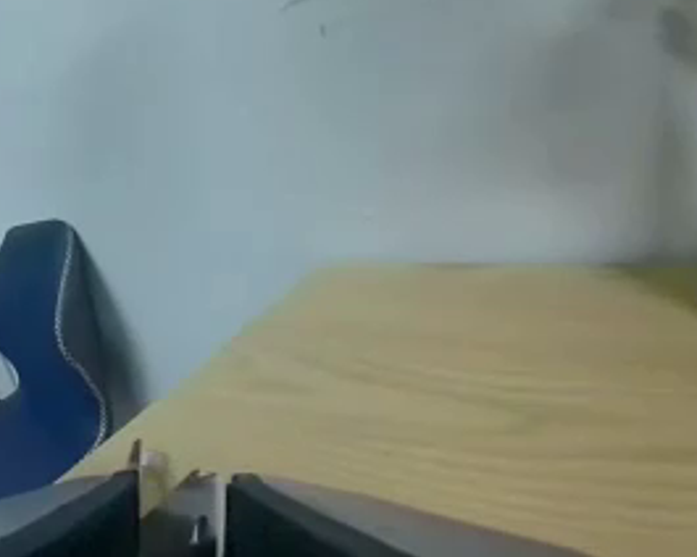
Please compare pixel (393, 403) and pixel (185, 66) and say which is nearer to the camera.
pixel (393, 403)
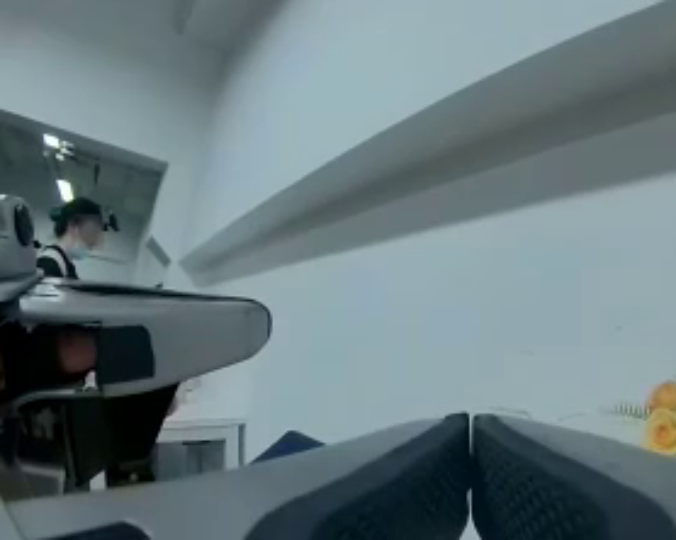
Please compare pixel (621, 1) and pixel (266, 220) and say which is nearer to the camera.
pixel (621, 1)
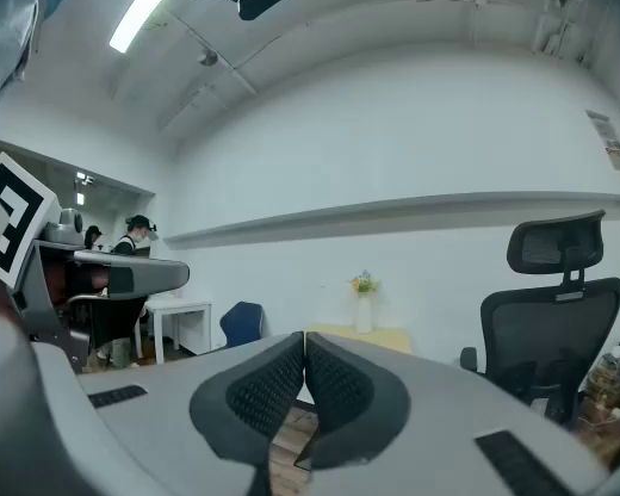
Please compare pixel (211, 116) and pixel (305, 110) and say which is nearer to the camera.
pixel (305, 110)
